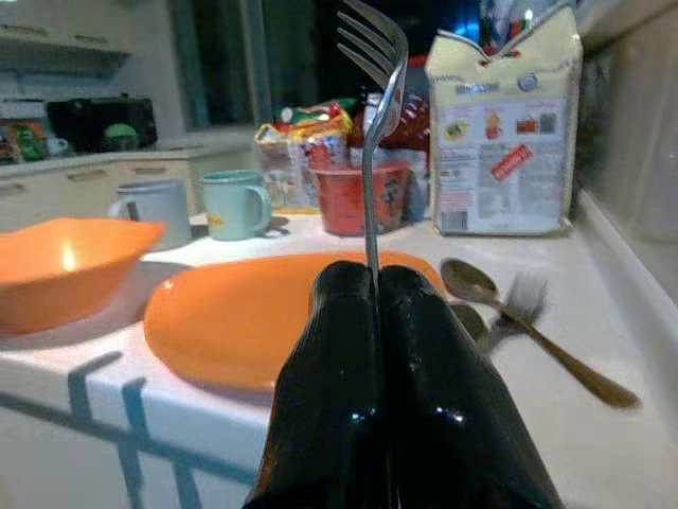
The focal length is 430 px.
- distant one of the spot at (604, 493), the spot at (546, 370): The spot at (546, 370).
- distance from camera to the spot at (103, 363): 0.280m.
- depth excess of the spot at (505, 261) over the spot at (644, 486): 0.242m.
- the spot at (161, 494)-the spot at (311, 195) closer to camera: The spot at (161, 494).
- distance from the spot at (311, 195) to the spot at (546, 370): 0.455m.
